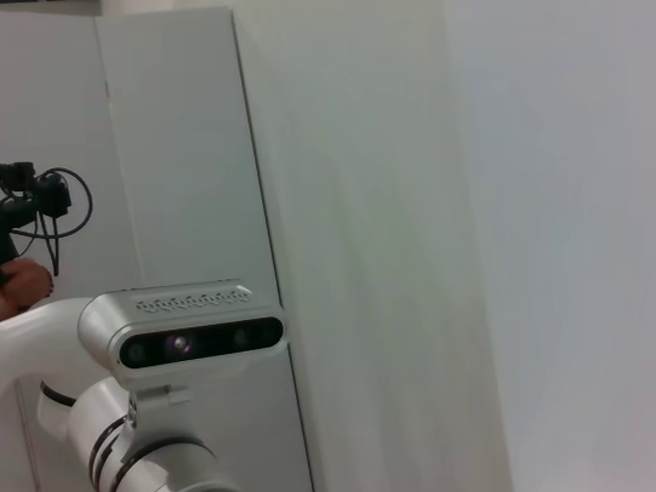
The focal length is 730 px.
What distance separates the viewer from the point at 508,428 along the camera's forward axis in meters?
0.844

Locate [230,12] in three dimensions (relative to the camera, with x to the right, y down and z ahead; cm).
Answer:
(-28.4, -68.3, 217.8)

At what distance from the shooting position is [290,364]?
7.242 feet

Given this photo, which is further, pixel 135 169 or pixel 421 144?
pixel 135 169

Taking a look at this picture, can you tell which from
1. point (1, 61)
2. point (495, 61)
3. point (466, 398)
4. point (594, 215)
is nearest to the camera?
point (594, 215)

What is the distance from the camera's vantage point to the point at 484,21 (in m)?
0.761

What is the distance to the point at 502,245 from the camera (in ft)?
2.602

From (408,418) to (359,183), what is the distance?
47.7 centimetres

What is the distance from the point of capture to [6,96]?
1983 millimetres

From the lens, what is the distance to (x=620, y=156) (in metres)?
0.607

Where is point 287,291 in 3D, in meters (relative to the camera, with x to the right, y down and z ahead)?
(-0.117, 0.133, 2.130)

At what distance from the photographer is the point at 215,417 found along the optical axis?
216.7 cm

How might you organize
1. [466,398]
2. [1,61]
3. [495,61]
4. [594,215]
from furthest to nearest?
1. [1,61]
2. [466,398]
3. [495,61]
4. [594,215]

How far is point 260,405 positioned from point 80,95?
1.024 meters

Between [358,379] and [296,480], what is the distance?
2.257 ft

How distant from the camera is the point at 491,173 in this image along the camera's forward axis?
79.1 centimetres

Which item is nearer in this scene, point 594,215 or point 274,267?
point 594,215

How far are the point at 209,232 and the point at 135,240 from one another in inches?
8.20

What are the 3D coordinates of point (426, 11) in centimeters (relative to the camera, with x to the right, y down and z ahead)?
(15.1, -36.1, 114.5)

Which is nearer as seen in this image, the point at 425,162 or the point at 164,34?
the point at 425,162

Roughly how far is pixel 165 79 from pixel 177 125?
0.130 m

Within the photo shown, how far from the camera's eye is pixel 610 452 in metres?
0.678

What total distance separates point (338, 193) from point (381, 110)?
0.301m
